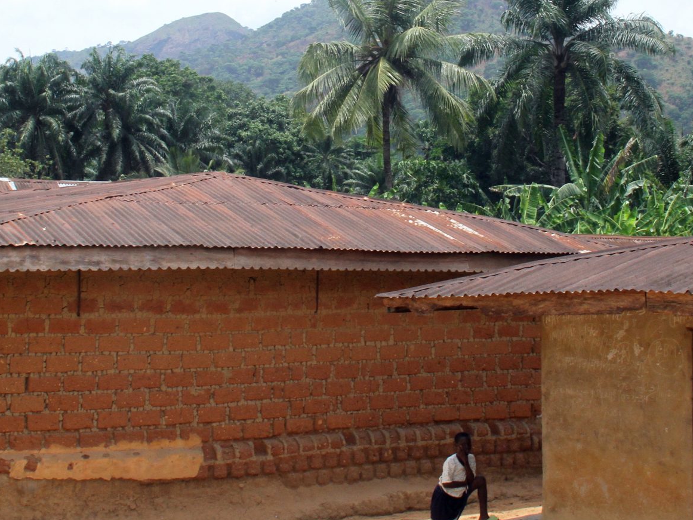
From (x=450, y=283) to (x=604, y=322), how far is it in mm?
1230

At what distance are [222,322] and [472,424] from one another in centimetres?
295

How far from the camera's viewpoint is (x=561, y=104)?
33447 millimetres

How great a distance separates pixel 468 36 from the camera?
110 ft

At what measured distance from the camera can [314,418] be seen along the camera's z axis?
10.2 meters

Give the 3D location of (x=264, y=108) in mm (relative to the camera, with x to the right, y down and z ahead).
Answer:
(-3735, -6879, 50802)

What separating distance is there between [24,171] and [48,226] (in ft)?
104

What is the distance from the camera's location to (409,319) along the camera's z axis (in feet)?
34.9

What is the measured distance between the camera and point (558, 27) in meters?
32.9

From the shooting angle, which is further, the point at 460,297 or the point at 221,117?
the point at 221,117

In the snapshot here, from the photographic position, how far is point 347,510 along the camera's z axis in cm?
1007

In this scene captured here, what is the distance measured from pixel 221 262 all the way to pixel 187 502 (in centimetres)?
219

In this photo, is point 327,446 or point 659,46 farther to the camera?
point 659,46

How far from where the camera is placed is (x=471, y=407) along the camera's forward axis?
11030mm

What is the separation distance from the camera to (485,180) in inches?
1583

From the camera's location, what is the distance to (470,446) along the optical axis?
9160 millimetres

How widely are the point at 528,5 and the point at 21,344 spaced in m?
27.3

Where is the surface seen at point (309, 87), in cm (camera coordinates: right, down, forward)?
(-105, -495, 3196)

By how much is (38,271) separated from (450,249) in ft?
12.2

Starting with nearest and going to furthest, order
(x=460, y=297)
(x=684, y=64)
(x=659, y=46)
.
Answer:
1. (x=460, y=297)
2. (x=659, y=46)
3. (x=684, y=64)

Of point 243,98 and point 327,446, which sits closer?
point 327,446

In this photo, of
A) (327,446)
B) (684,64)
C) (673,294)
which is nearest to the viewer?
(673,294)

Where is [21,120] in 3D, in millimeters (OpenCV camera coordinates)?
(-12975, -5562, 44939)
